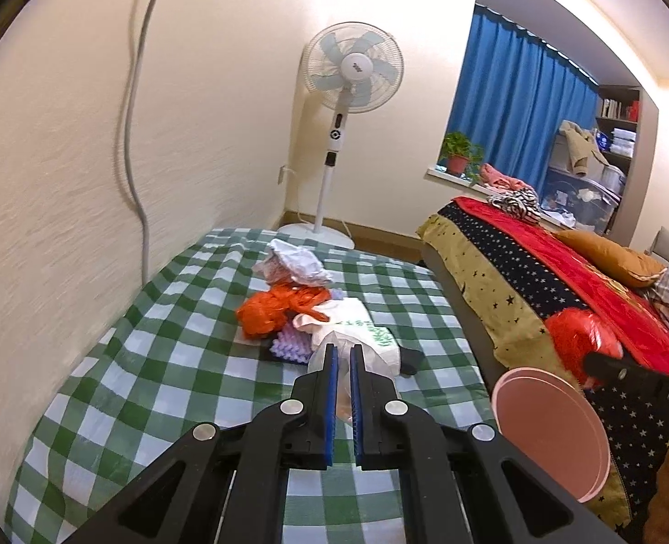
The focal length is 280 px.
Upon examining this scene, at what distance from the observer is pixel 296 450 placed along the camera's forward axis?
0.062 metres

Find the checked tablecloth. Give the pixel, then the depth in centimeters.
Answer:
(161, 373), 22.9 centimeters

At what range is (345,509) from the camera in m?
0.162

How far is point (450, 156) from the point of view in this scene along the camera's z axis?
1.675 meters

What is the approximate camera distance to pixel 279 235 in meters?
0.567

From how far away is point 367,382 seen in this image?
0.093 metres

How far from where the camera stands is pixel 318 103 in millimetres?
1328

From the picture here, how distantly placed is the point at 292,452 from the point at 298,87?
1351 millimetres

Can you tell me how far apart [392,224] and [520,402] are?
1383mm

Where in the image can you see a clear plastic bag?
(344, 386)

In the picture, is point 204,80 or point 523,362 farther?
point 523,362

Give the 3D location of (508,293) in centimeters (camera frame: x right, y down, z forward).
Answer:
(43.2, 5.1, 60.2)

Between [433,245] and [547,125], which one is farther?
[547,125]

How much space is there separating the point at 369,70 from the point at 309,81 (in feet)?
0.845

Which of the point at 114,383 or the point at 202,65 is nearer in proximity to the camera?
the point at 114,383

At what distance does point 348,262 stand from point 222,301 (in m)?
0.258

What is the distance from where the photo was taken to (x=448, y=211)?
110.3 centimetres

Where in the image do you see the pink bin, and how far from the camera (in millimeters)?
(549, 432), 328 millimeters

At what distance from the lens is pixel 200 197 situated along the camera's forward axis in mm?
480

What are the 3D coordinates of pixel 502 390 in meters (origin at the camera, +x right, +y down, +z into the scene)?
(0.253, 0.176, 0.341)
